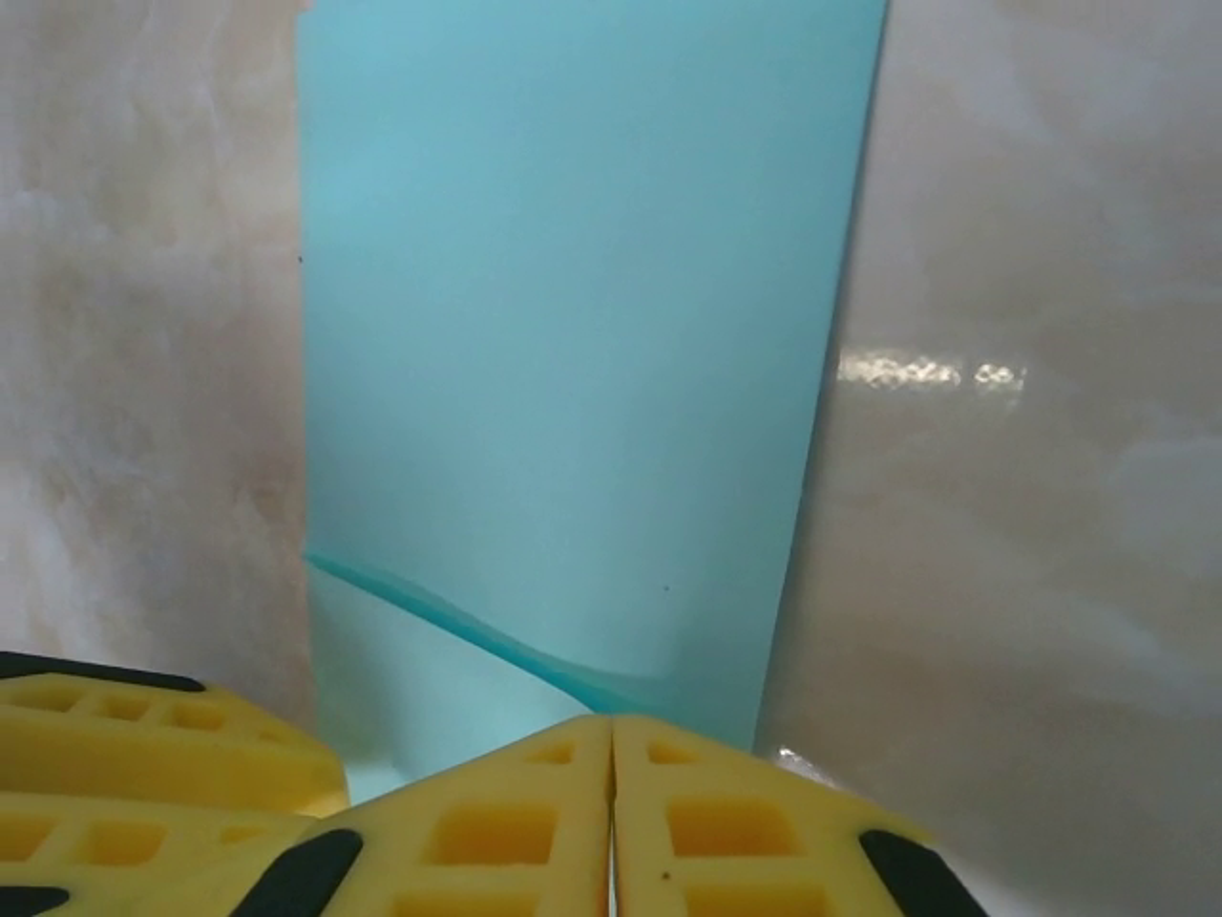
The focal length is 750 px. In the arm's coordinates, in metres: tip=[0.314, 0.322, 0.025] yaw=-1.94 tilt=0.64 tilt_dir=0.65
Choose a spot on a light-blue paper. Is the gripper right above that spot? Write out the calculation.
Light-blue paper: pixel (575, 209)
Going straight down, the gripper lands at: (667, 709)
Error right in the picture ~ -0.012 m
Error up in the picture ~ 0.068 m
Picture right, in the arm's axes = (cos(yaw), sin(yaw)) = (cos(-1.94), sin(-1.94)) = (-0.361, -0.933)
Picture up, in the arm's axes = (-sin(yaw), cos(yaw)) = (0.933, -0.361)
Move = error right * picture right + error up * picture up = -0.012 * (-0.361, -0.933) + 0.068 * (0.933, -0.361) = (0.068, -0.013) m
Goal = tip + move = (0.314, 0.322) + (0.068, -0.013) = (0.382, 0.309) m
Distance to move = sqrt(0.068**2 + (-0.013)**2) = 0.069 m
Lined up (within 0.02 m)? 0.069 >= 0.02, so no
